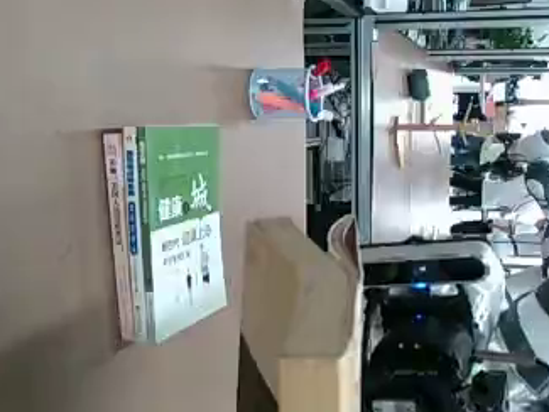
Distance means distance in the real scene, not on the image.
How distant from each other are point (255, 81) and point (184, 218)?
372 millimetres

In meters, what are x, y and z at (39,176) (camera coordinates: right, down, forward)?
(-0.210, -0.025, 0.629)

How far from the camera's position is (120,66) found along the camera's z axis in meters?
0.749

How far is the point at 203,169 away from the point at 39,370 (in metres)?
0.313

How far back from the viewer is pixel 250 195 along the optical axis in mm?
1090

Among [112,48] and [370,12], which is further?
[370,12]

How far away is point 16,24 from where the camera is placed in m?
0.603

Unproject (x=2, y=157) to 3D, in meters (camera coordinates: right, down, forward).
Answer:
(-0.225, -0.038, 0.588)

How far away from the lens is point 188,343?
89.2 cm

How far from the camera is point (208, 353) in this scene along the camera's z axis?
3.124 feet

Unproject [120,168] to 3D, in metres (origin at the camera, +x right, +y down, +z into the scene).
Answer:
(-0.158, -0.038, 0.717)

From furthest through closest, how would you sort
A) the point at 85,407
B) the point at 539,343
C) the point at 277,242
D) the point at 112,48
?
the point at 112,48 > the point at 85,407 > the point at 539,343 > the point at 277,242

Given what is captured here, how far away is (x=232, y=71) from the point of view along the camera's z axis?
1015mm

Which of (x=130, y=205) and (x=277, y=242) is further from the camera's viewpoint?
(x=130, y=205)

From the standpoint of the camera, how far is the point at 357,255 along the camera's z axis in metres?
0.164

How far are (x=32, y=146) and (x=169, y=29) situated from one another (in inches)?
11.34

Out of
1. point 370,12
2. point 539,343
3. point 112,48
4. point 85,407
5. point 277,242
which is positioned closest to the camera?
point 277,242

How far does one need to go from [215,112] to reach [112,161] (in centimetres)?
27.6

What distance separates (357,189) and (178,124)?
1.137 m

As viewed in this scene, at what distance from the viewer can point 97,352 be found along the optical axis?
0.705m

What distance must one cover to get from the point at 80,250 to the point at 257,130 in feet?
1.631

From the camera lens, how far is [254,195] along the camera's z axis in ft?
3.627

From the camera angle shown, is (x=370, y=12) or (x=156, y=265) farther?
(x=370, y=12)
